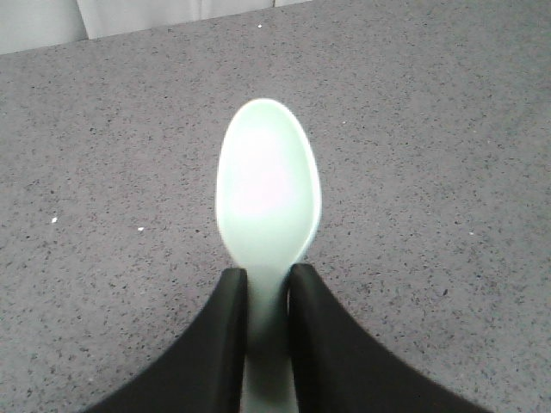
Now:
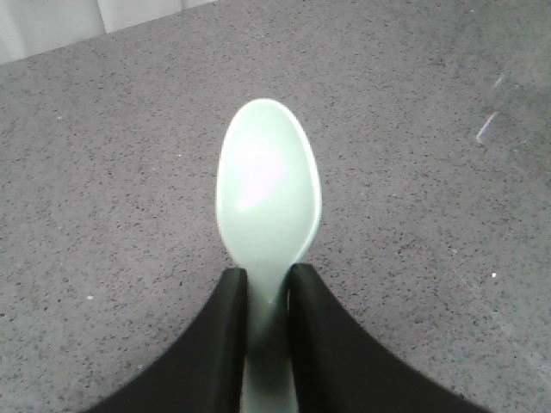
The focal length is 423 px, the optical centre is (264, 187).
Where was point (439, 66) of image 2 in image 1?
out of view
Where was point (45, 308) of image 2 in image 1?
hidden
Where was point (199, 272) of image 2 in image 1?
[368, 226]
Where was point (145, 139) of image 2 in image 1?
[316, 103]
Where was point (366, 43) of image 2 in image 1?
[526, 44]
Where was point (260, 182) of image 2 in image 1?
moved
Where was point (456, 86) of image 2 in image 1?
out of view
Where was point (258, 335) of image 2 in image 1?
moved
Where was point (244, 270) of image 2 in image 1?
on the gripper
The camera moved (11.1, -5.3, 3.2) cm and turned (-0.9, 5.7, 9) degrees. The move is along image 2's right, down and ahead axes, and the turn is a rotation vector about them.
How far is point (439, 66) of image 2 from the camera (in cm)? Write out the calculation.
Same point in image 1: out of view, so can't triangulate
Estimated depth ~ 49.3 cm
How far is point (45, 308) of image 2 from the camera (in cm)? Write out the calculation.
Same point in image 1: hidden, so can't triangulate
Estimated depth ~ 32.9 cm
